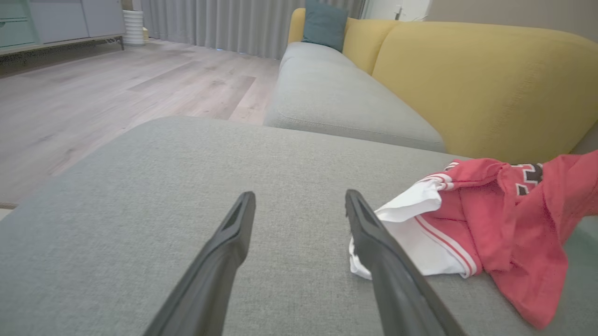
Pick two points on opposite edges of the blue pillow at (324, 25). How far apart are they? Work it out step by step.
Actual span ≈ 43.1 cm
Edges: (305, 22), (344, 28)
Apparent span = sqrt((344 - 305)^2 + (28 - 22)^2) = 39 px
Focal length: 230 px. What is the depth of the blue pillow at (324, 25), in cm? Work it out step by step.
Depth = focal length * actual span / apparent span = 230 * 43.1 / 39 = 254.2 cm
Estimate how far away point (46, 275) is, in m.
0.172
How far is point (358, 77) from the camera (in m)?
1.126
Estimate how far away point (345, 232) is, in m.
0.248
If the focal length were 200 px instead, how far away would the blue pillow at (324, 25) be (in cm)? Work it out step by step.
Depth = focal length * actual span / apparent span = 200 * 43.1 / 39 = 221.0 cm
